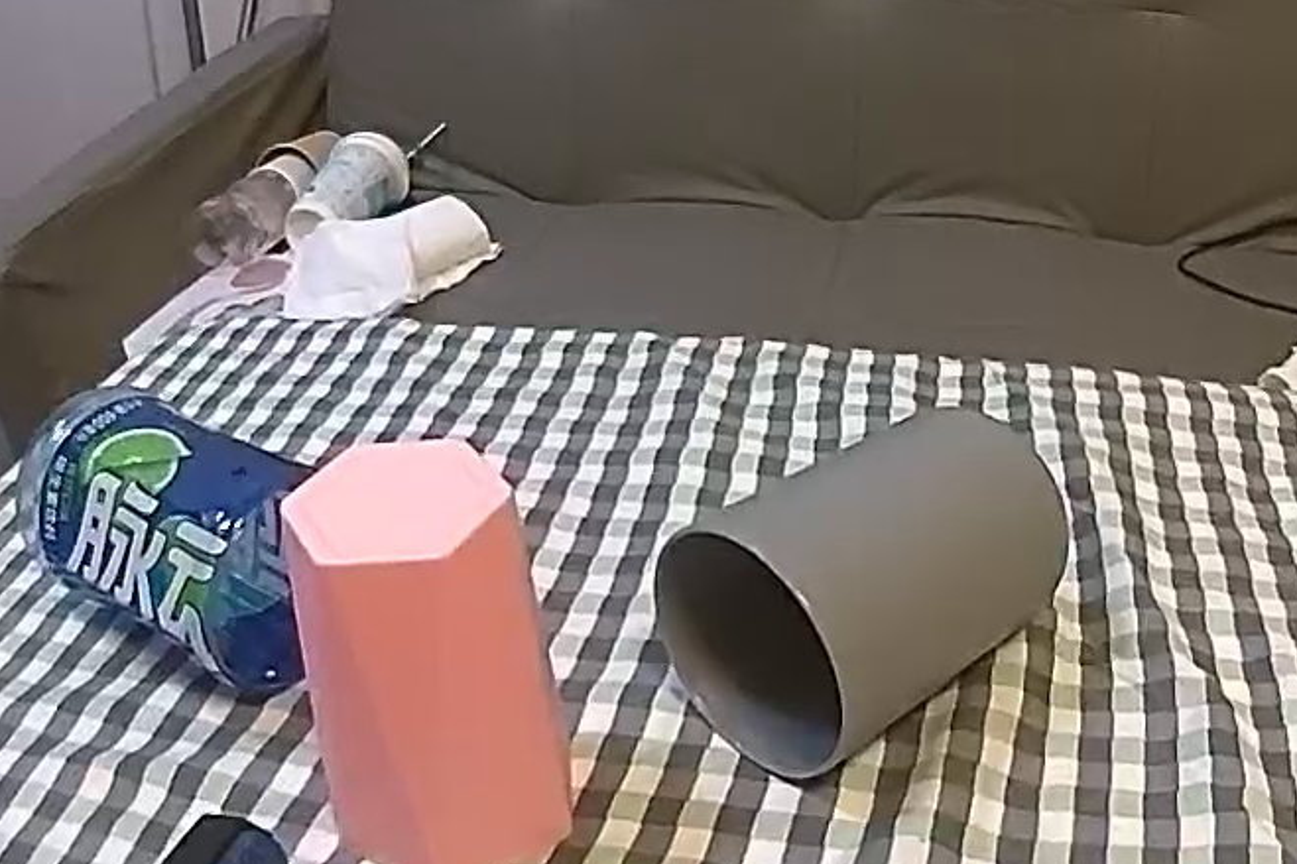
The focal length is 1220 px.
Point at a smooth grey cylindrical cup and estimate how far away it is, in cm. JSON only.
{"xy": [819, 603], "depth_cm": 28.1}
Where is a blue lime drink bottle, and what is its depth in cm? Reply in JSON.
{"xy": [140, 504], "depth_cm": 30.9}
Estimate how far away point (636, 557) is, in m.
0.394
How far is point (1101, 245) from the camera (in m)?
1.146
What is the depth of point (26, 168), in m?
1.498
